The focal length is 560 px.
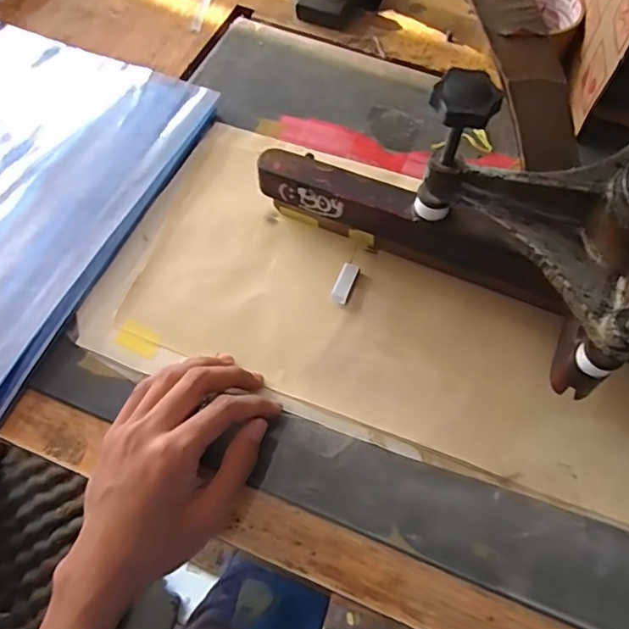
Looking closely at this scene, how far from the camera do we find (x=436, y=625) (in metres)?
0.322

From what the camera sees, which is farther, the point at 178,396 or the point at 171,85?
the point at 171,85

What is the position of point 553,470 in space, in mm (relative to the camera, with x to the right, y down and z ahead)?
(153, 100, 353)

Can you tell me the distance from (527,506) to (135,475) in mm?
235

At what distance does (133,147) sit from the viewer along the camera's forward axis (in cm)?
46.0

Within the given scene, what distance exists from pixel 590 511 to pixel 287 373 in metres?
0.210

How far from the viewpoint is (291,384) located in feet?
1.253

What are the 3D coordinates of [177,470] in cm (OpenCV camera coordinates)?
(-7.4, 8.5, 31.2)

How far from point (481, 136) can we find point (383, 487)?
31.1cm

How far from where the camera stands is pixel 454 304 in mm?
413

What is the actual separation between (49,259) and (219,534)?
0.230 m

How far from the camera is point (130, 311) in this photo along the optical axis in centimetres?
40.7

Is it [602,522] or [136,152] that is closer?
[602,522]

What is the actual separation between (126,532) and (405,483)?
163 millimetres

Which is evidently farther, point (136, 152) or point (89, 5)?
point (89, 5)

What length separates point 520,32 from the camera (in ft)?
1.204

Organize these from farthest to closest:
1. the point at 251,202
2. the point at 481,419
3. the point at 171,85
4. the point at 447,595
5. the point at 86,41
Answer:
1. the point at 86,41
2. the point at 171,85
3. the point at 251,202
4. the point at 481,419
5. the point at 447,595

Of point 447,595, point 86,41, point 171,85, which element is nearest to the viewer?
point 447,595

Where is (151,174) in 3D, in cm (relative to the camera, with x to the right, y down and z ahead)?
(-12.9, -11.1, 44.9)

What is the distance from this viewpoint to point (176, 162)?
0.466 metres

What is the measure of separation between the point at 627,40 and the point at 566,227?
0.612ft

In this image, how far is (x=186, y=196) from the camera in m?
0.454

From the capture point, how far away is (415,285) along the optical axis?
41.9 cm
